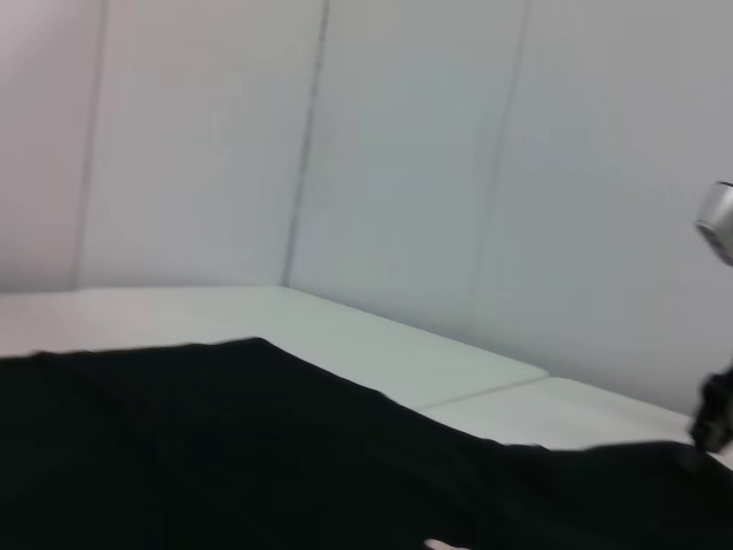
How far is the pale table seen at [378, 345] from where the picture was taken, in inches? 39.0 in
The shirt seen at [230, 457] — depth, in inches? 21.0 in
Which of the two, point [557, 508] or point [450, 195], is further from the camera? Point [450, 195]
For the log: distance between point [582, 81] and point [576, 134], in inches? 2.9 in
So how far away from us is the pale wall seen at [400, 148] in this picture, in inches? 46.4 in
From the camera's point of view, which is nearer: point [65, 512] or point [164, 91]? Point [65, 512]
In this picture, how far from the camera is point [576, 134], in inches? 39.5 in
